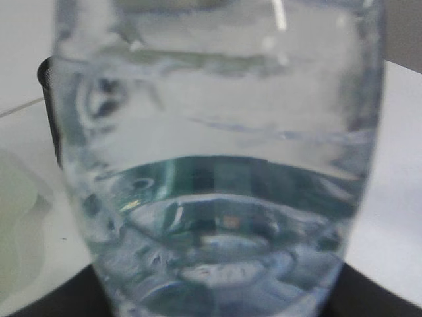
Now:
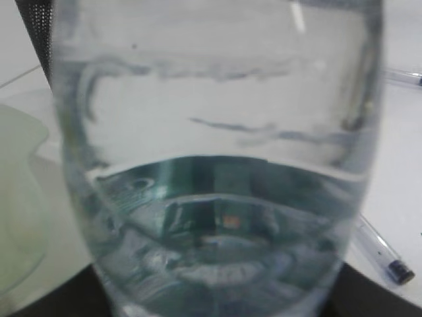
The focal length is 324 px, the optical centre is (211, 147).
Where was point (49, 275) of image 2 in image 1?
[14, 291]
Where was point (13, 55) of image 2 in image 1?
[36, 78]
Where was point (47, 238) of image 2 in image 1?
[19, 261]
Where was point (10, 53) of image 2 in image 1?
[34, 75]
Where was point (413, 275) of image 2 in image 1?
out of view
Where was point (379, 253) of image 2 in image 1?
out of view
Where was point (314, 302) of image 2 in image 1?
on the gripper
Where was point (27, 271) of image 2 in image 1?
[1, 284]
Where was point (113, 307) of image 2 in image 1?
on the gripper
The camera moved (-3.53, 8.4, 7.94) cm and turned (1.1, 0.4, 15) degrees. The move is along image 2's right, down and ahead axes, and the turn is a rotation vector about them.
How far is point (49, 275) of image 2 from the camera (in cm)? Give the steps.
Same point in image 1: (14, 291)
Lens distortion: small
With the camera's turn undone = (14, 291) rotated by (-1.1, -0.4, -15) degrees = (54, 346)
Disparity in y = 346 - 275 = 71 px
Pixels from centre = 346 - 147 = 199 px
Depth = (focal length * move down - pixels from centre * move ahead) / disparity = (324 * 8.4 - 199 * 7.94) / 71 = (2721.6 - 1580.06) / 71 = 1141.54 / 71 = 16.1 cm
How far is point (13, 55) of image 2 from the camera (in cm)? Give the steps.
Same point in image 1: (36, 78)
Lens distortion: small
With the camera's turn undone = (36, 78) rotated by (-1.1, -0.4, -15) degrees = (22, 132)
Disparity in y = 132 - 55 = 77 px
Pixels from centre = 132 - 147 = -15 px
Depth = (focal length * move down - pixels from centre * move ahead) / disparity = (324 * 8.4 - (-15) * 7.94) / 77 = (2721.6 - (-119.1)) / 77 = 2840.7 / 77 = 36.9 cm
